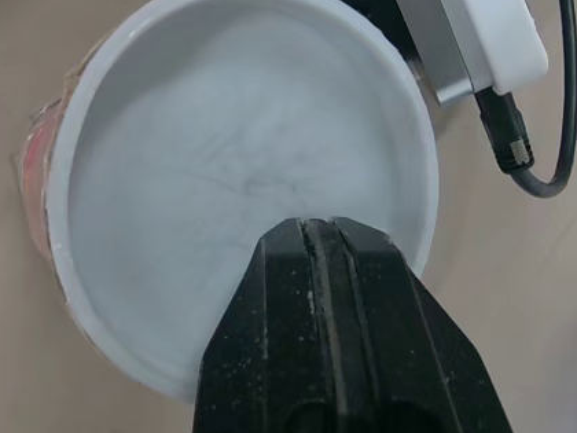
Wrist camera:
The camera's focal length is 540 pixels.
What's the camera depth reading for the point at 386,238?
8.7 centimetres or so.

How much further from the lens than the point at 155,6 is the point at 528,260?
by 25.1 centimetres

From this vantage point, how far off is the point at 294,176?
The camera is 10.9 centimetres from the point at 294,176.

how far behind the point at 173,296, depth-wise, is the point at 533,327?
The gap is 24.7 centimetres.

how far between the point at 496,134 and the point at 533,327
That's roughly 22.3 centimetres.

